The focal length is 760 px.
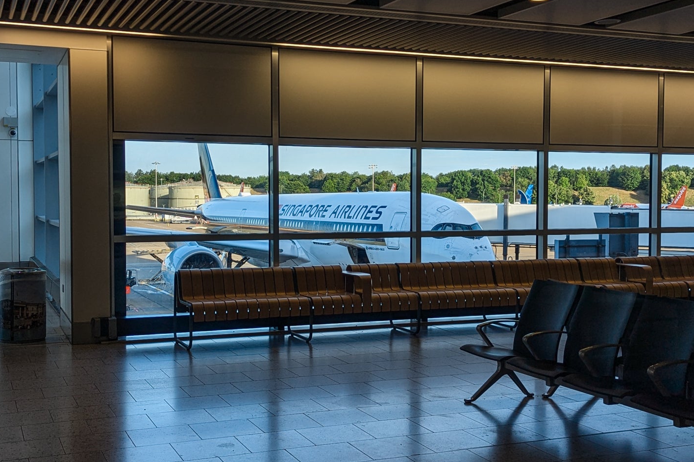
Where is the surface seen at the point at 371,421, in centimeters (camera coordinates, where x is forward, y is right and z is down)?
(595, 19, 149)

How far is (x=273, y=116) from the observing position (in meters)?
10.0

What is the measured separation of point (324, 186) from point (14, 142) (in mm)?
10992

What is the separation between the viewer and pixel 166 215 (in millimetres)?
9767

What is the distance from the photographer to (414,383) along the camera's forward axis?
7.24 metres

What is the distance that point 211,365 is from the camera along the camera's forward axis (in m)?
8.10

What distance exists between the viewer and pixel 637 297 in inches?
219

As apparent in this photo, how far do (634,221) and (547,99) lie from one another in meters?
2.67

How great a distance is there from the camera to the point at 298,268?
32.6 ft

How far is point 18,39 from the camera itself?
8.76 meters

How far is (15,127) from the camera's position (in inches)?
717

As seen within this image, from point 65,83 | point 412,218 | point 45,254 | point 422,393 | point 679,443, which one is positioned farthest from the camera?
point 45,254

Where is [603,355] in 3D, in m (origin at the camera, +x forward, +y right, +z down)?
(5.58, 1.87, 0.91)

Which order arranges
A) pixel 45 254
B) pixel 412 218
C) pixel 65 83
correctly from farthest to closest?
pixel 45 254, pixel 412 218, pixel 65 83

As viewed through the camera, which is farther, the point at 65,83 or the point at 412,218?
the point at 412,218

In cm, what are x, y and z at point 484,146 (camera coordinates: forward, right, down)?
(1129, 203, -125)

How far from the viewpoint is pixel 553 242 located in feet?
39.0

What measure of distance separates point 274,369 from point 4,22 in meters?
4.87

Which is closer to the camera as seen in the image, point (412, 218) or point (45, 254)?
point (412, 218)

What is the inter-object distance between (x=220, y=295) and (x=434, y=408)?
3.95m

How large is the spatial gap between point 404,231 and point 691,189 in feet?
18.1

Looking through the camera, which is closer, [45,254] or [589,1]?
[589,1]

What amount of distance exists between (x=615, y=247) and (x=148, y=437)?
9.07 m
